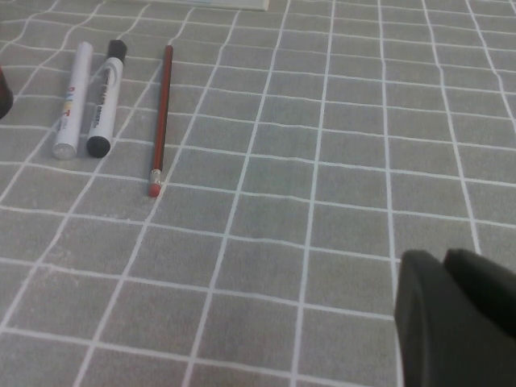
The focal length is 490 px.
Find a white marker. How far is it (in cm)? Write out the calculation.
Position in the image: (67, 137)
Opposite edges: (65, 99), (84, 103)
Size in the image = √((84 − 65)² + (103 − 99)²) = 19 px
Physical size ≈ 1.4 cm
Depth = focal length × physical size ÷ size in the image = 490 × 1.4 ÷ 19 = 36.1 cm
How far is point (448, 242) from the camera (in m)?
0.283
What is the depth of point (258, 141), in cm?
35.0
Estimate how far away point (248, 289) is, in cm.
25.8
